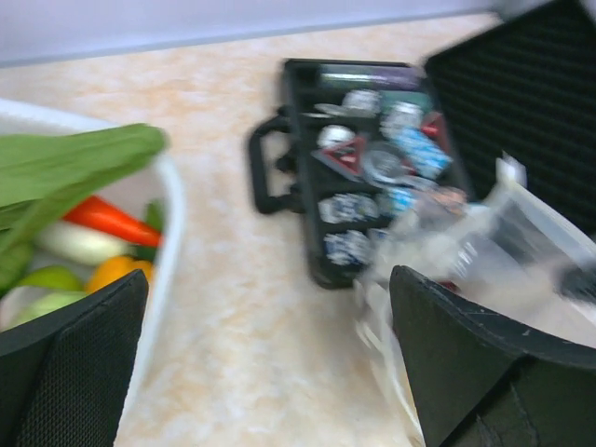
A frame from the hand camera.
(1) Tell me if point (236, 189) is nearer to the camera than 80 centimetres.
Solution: Yes
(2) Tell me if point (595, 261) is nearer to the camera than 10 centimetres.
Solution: No
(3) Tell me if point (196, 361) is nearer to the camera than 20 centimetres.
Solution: No
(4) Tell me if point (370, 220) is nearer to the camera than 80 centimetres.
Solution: Yes
